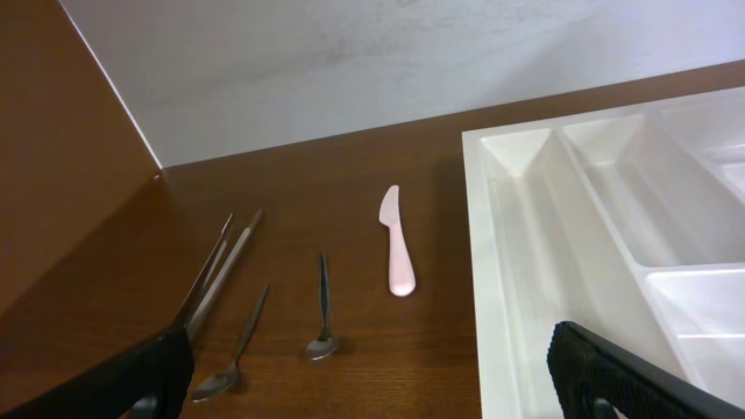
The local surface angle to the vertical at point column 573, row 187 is 7°.
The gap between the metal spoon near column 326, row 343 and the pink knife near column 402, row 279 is 51 mm.
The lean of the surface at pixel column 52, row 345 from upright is 90°.
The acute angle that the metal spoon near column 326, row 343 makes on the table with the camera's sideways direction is 89°.
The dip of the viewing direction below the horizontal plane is 34°.
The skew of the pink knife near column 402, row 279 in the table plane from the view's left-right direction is 88°.
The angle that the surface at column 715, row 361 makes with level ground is 1°.
